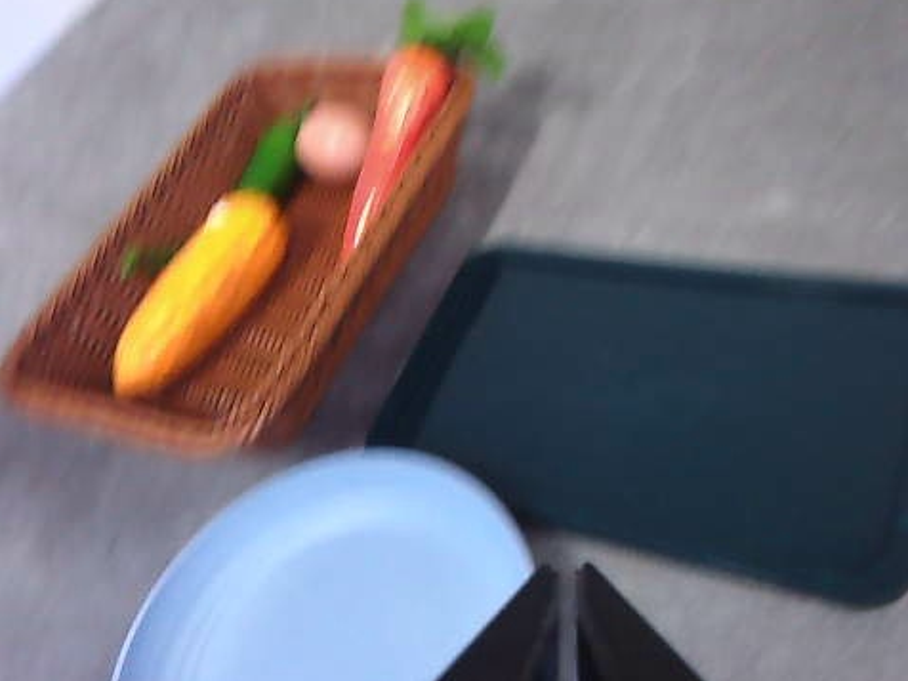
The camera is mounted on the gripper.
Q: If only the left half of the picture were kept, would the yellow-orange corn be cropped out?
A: No.
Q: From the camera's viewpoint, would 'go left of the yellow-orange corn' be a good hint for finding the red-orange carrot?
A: No.
